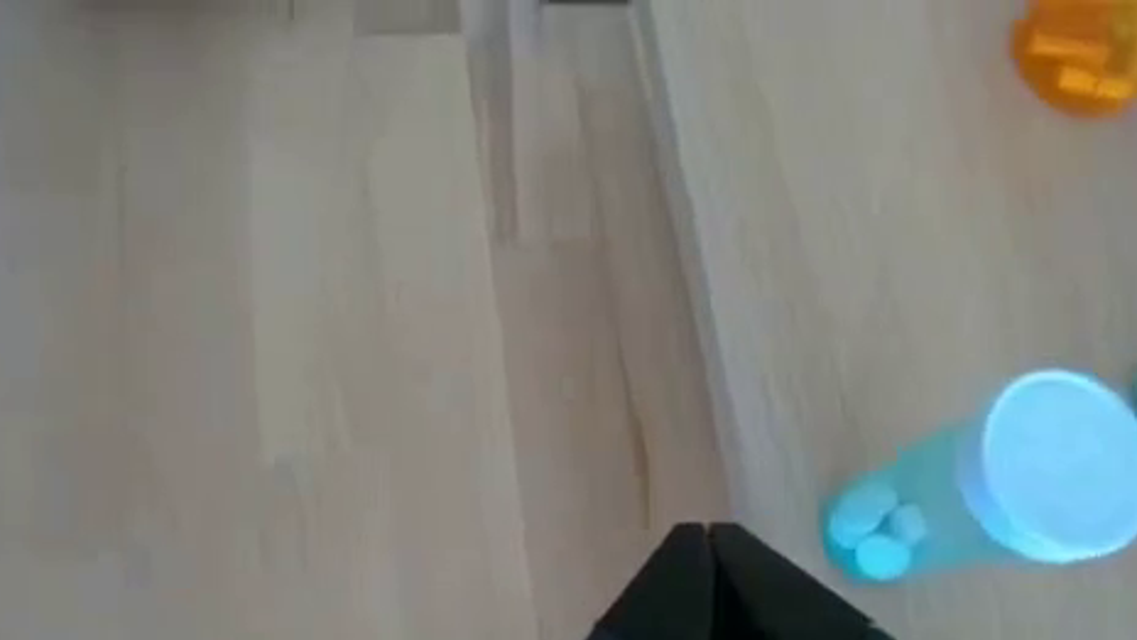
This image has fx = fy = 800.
Operator: If a grayscale depth render shows close things white and distant things black, which would be blacker, the white cap near x=1054, y=452 or the orange bottle near x=1099, y=47?
Robot: The orange bottle.
Operator: Suppose a depth sensor read the orange bottle near x=1099, y=47 as exactly as far away as the white cap near x=1054, y=452, and the reading for the white cap near x=1054, y=452 was accurate. Was the reading for the orange bottle near x=1099, y=47 too low or too high?
Robot: Too low.
Operator: Which half of the photo would a careless crop have to discard to lose the orange bottle near x=1099, y=47, left or right?
Robot: Right.
